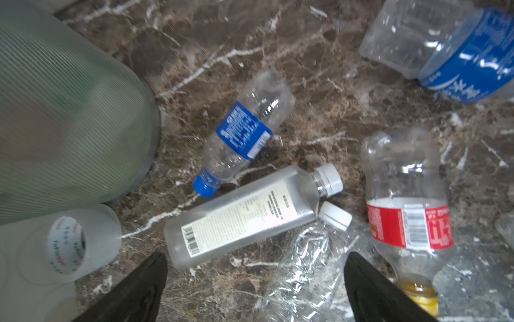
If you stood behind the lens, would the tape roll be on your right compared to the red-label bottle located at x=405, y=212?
no
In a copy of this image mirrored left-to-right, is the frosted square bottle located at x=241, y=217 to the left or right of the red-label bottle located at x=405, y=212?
right
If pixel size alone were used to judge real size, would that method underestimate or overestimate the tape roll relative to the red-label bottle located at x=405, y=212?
underestimate
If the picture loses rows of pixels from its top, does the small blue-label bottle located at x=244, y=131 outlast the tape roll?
no
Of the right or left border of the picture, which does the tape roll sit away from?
right
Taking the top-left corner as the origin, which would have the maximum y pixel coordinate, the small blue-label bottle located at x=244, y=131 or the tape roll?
the tape roll
